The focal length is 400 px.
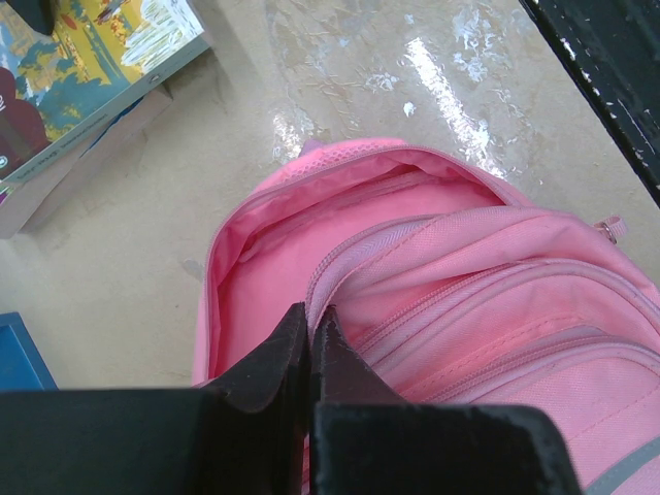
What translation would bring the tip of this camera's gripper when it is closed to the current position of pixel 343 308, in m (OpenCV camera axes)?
(0.011, -0.002, 0.005)

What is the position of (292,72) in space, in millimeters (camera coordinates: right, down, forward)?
(-36, -146, 329)

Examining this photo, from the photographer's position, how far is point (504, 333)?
0.538 feet

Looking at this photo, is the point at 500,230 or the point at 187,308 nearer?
the point at 500,230

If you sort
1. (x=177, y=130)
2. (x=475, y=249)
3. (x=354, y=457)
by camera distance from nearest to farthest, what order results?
1. (x=354, y=457)
2. (x=475, y=249)
3. (x=177, y=130)

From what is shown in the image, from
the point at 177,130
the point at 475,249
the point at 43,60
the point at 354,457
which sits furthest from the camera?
the point at 177,130

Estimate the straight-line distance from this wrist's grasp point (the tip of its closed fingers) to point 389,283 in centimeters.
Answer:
3.1

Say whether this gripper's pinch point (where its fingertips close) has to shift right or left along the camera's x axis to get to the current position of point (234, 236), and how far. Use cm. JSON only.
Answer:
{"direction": "left", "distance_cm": 5.5}

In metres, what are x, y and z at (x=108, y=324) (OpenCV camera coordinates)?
(-0.208, 0.067, 0.363)

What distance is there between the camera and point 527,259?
169mm

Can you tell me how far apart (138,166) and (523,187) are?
0.322m

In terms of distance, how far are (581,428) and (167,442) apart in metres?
0.176

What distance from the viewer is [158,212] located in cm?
35.3

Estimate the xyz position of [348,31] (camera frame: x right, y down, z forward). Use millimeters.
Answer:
(9, -176, 320)

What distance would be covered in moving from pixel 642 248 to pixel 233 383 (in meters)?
0.309

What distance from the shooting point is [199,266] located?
0.345 m

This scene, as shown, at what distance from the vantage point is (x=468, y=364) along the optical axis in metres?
0.160

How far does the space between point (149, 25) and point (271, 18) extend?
101 millimetres

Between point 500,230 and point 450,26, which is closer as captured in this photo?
point 500,230

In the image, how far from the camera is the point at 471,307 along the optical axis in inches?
6.24

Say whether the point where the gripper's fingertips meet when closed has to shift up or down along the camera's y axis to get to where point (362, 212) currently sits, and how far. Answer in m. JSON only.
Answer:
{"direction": "up", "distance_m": 0.050}

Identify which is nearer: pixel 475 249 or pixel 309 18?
pixel 475 249

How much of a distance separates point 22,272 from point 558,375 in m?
0.452

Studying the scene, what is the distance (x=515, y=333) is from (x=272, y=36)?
0.299 m

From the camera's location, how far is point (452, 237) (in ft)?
0.511

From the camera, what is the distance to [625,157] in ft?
0.921

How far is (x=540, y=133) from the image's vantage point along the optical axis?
0.291 m
